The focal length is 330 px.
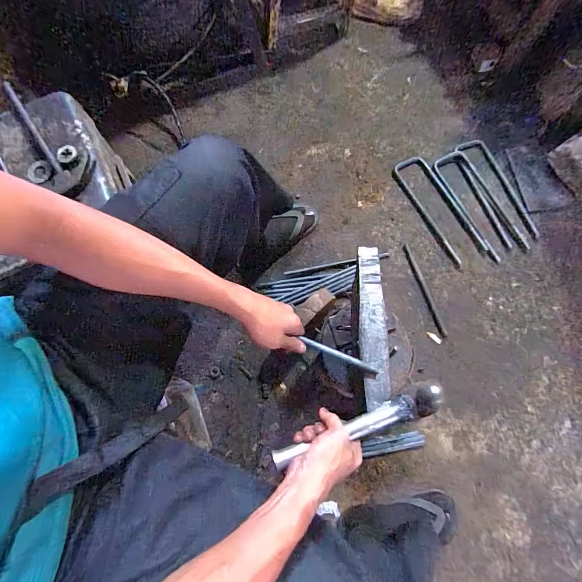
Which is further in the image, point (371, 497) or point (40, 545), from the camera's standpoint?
point (371, 497)

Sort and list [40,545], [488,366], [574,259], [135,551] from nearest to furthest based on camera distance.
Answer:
[40,545], [135,551], [488,366], [574,259]

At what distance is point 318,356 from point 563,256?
77.4cm

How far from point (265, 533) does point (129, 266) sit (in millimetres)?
312

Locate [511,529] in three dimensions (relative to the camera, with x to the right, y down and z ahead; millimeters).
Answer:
(513, 554, 780)

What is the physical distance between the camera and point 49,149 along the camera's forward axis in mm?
575

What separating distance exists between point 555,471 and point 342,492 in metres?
0.527

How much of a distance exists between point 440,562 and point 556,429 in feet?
1.427

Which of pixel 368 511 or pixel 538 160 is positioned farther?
pixel 538 160

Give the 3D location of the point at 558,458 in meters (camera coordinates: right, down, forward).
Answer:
(0.660, 0.414, 0.826)

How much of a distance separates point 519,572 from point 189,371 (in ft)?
2.913

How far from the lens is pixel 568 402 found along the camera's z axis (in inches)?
33.85

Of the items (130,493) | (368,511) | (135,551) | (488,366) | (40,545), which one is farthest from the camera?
(488,366)

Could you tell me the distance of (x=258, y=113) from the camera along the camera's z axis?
104.8 centimetres

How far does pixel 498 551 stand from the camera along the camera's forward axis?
0.767m

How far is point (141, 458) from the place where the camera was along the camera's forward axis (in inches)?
16.43

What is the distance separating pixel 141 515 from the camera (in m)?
0.373

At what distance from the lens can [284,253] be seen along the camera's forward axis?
917 millimetres

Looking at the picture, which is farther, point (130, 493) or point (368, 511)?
point (368, 511)

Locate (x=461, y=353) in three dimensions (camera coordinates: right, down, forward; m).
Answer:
(0.449, 0.165, 0.877)

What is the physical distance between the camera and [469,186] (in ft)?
3.316

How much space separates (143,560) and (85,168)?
59.2 cm

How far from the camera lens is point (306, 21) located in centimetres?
105.4
